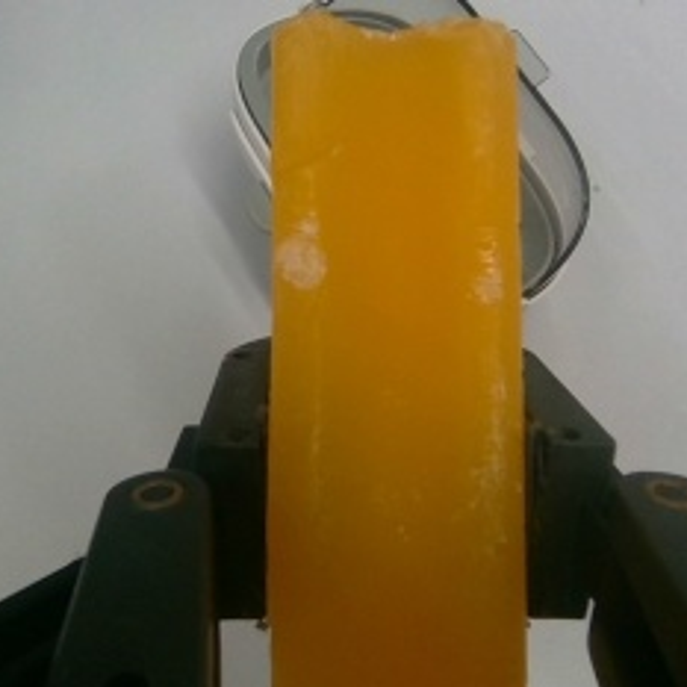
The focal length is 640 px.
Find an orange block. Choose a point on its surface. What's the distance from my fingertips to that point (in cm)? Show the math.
Where the fingertips would meet: pixel (370, 402), depth ~ 11.2 cm
Orange block: pixel (396, 405), depth ~ 7.3 cm
Ahead = object depth - fingertip depth = 7.3 - 11.2 = -3.9 cm
Right of the fingertips ~ 0.0 cm
Down from the fingertips ~ -0.2 cm
Straight-line distance = sqrt(ahead**2 + right**2 + down**2) = sqrt((-3.9)**2 + 0.0**2 + (-0.2)**2) = 3.9 cm
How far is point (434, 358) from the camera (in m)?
0.074
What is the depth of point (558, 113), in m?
0.263
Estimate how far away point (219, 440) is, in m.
0.079
